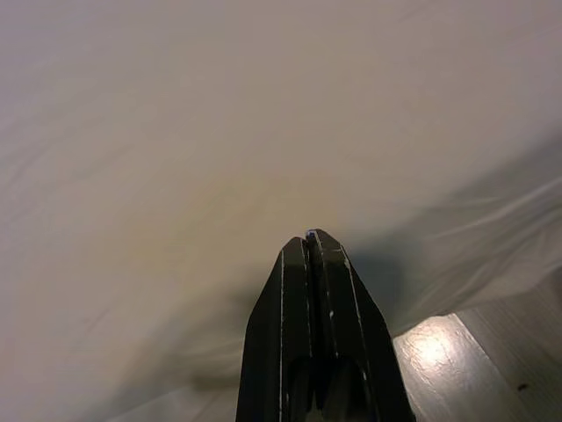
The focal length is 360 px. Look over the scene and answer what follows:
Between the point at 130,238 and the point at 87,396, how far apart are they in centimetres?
7.1

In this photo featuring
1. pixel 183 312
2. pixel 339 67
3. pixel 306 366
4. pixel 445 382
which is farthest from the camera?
pixel 445 382

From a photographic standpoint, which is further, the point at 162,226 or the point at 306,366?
the point at 162,226

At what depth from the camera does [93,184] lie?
0.630ft

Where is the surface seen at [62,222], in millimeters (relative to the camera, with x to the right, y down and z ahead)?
(-115, 6, 187)

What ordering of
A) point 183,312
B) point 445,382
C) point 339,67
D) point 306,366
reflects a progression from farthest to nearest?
point 445,382, point 339,67, point 183,312, point 306,366

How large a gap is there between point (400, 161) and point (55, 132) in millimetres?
200

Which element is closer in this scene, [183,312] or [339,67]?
[183,312]

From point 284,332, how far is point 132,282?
11.9 centimetres

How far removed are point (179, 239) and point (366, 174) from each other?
0.301 feet

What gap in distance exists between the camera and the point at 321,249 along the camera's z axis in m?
0.086

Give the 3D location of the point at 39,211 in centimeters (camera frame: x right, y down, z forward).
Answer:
(-13.2, 0.0, 19.4)

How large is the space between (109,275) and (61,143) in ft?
0.315

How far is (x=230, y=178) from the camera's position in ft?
0.573

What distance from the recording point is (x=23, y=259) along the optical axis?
0.601 feet

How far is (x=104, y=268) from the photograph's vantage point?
0.557 feet

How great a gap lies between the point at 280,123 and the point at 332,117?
2.6 cm

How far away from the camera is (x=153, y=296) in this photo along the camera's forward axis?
0.528 ft

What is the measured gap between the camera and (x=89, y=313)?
0.164 metres

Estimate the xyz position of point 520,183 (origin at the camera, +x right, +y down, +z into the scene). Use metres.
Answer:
(0.113, -0.013, 0.171)

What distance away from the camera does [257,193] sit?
0.169m

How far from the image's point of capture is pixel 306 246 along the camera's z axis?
96mm
